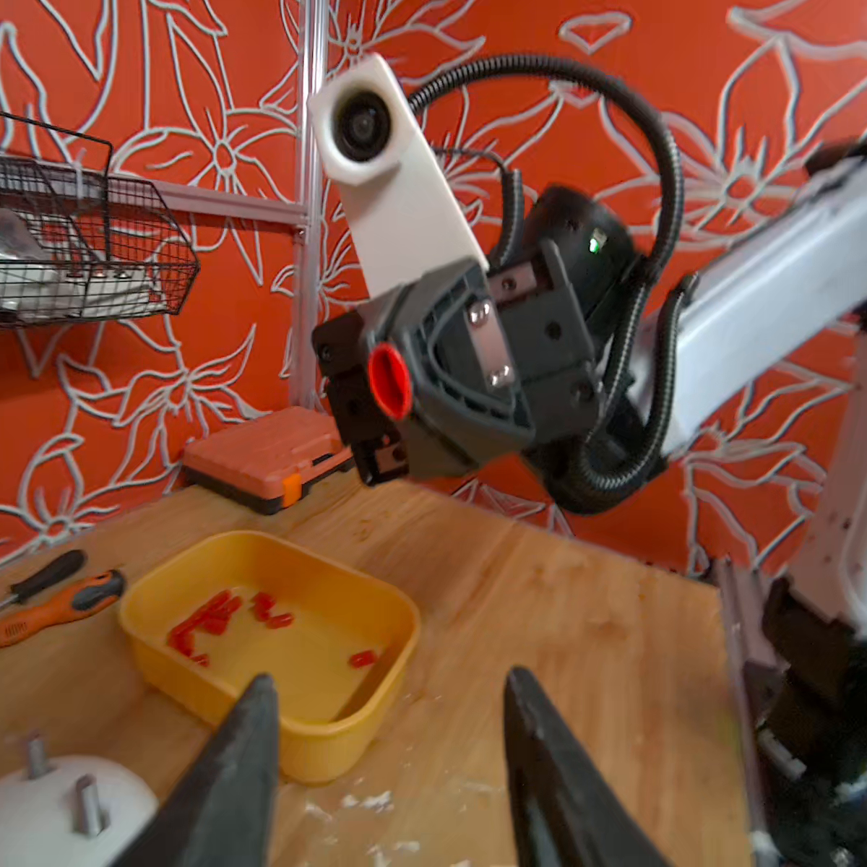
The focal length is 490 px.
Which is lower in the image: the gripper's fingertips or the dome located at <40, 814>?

the dome located at <40, 814>

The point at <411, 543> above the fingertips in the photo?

yes

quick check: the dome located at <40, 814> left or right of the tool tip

left

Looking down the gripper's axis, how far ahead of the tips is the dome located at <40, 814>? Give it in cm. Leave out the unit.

5.5

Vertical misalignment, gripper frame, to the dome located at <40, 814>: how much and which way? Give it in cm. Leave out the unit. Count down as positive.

+15.4

